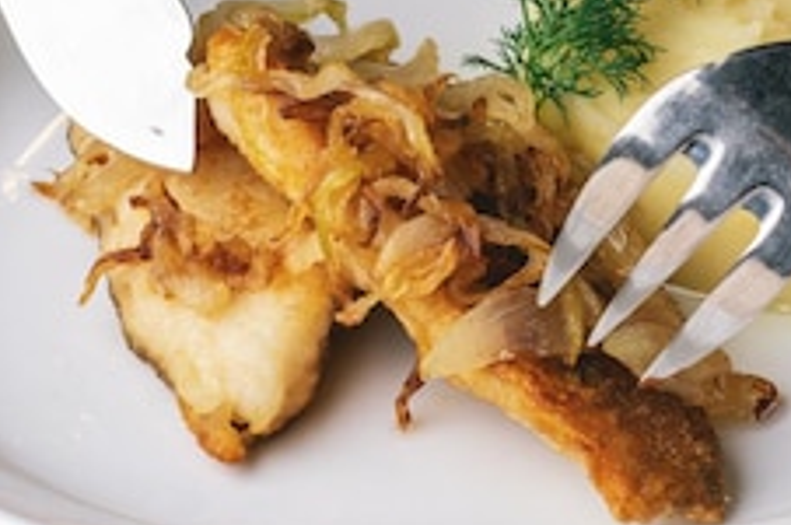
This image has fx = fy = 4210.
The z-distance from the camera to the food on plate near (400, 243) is 25 in.
